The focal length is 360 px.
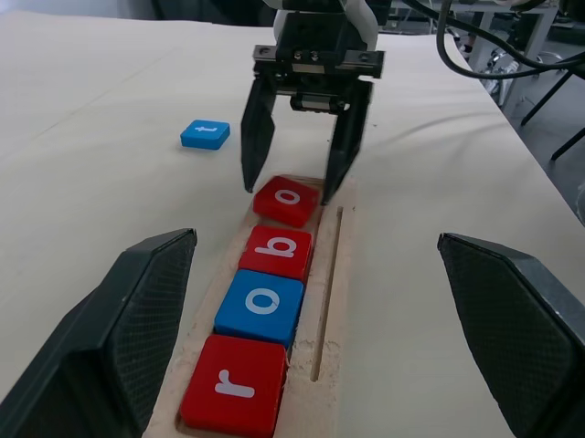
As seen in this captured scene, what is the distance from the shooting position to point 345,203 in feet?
0.648

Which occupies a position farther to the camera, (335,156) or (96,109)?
(96,109)

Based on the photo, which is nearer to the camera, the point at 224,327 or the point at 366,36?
the point at 224,327

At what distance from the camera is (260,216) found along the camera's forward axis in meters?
0.190

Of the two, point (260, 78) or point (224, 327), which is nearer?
point (224, 327)

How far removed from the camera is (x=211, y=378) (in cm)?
11.1

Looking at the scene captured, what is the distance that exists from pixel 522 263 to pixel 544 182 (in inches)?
8.83

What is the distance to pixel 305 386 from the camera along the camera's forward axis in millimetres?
119

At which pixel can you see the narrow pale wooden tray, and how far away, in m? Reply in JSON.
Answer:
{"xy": [335, 301], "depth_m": 0.147}

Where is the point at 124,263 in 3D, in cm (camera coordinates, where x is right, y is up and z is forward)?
(-3.3, -0.8, 7.1)

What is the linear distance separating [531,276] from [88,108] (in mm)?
368

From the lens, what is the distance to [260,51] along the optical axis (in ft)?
0.648

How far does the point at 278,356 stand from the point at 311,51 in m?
0.150

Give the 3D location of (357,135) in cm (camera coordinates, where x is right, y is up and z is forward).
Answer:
(3.4, 4.5, 18.9)

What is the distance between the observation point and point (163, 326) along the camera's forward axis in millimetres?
77

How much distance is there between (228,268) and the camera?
0.528 feet

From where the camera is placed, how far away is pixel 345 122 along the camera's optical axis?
19.1cm
